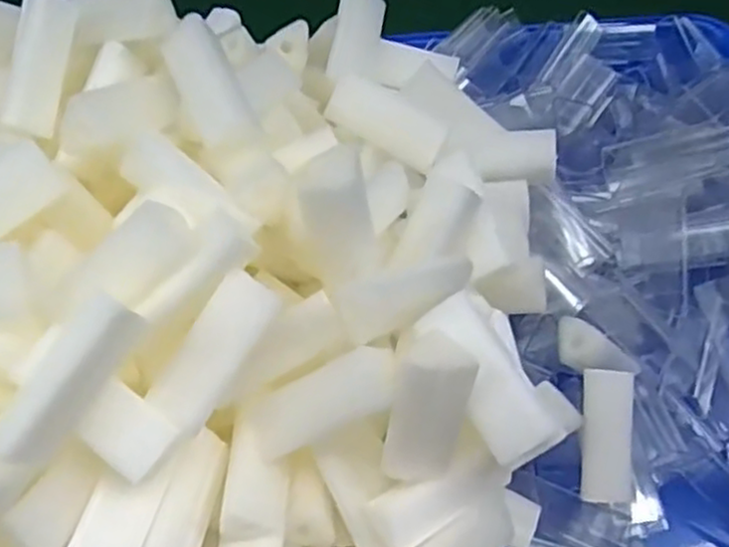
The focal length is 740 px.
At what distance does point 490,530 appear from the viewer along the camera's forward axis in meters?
0.232

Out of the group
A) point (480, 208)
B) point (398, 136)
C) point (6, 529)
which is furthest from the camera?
point (398, 136)

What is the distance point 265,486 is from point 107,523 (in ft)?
0.146

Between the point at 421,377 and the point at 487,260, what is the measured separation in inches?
2.86

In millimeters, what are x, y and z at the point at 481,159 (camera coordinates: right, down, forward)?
(44, -42, 276)

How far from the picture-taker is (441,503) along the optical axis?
218 mm

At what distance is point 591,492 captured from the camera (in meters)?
0.257

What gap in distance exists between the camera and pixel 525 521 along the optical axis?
25.6cm

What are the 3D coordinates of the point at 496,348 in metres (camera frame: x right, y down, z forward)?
(0.035, 0.020, 0.196)

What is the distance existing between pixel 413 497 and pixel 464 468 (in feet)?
0.061

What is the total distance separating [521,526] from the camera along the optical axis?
0.254 meters

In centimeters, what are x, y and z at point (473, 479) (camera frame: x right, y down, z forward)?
(3.3, 6.2, 22.3)

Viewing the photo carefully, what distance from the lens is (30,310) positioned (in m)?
0.201

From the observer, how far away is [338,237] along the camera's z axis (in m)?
0.217

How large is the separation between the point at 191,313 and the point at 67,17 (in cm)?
11.4

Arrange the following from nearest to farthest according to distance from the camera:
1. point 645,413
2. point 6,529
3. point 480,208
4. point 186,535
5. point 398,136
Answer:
point 6,529 → point 186,535 → point 480,208 → point 398,136 → point 645,413

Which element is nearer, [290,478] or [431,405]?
[431,405]

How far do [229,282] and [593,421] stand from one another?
0.462ft

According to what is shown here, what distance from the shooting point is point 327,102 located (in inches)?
10.86

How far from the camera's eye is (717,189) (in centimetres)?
34.3

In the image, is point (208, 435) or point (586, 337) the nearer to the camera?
point (208, 435)

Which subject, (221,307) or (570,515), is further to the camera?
(570,515)
